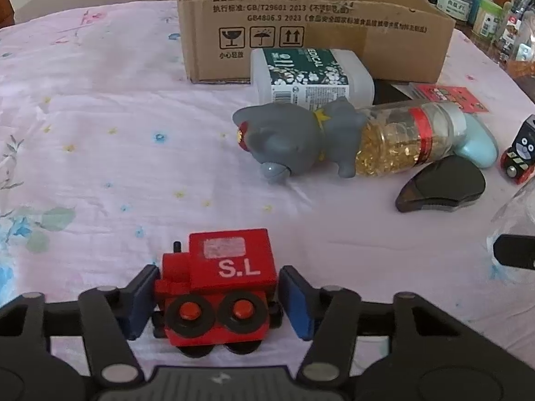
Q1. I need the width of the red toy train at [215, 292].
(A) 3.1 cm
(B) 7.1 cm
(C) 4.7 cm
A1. (C) 4.7 cm

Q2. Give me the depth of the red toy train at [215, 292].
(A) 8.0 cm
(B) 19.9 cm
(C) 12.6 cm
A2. (C) 12.6 cm

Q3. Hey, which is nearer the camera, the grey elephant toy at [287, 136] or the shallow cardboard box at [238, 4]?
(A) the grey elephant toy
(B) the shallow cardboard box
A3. (A) the grey elephant toy

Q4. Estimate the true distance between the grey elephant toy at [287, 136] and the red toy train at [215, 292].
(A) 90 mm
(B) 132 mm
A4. (A) 90 mm

